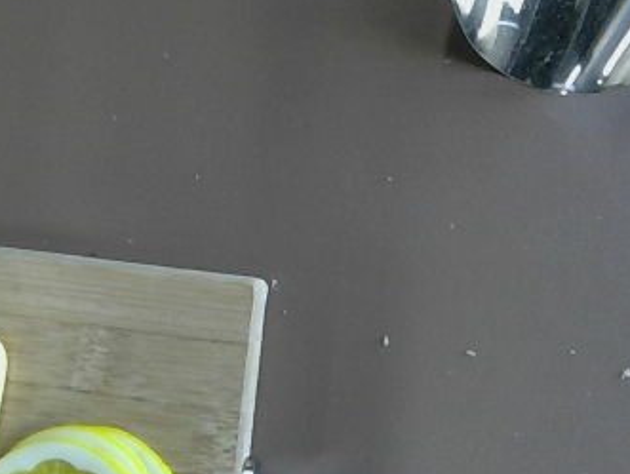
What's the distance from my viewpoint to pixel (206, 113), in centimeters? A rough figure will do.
It's about 31 cm away.
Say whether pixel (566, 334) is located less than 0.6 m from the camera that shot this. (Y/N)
Y
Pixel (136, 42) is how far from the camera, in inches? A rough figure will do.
Maybe 12 in.
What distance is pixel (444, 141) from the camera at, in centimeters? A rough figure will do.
It's about 30 cm away.
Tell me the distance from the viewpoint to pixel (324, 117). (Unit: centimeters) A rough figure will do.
30 cm or so.
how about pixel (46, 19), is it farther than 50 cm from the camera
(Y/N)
N
